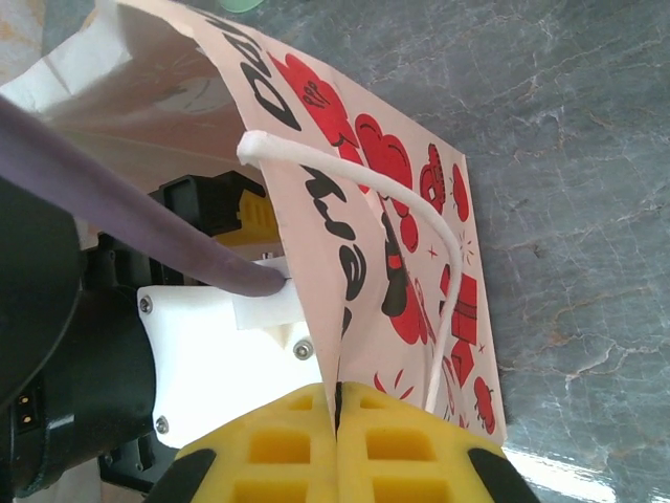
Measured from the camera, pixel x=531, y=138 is 31 centimeters away.
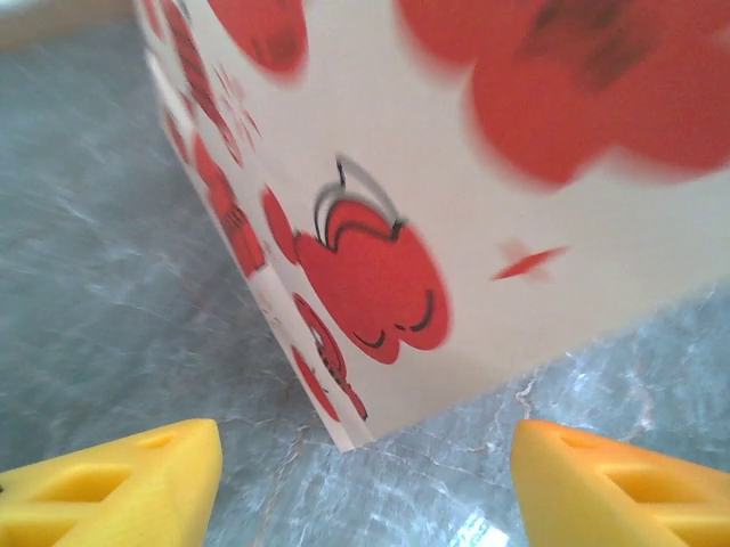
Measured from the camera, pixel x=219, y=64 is 11 centimeters away.
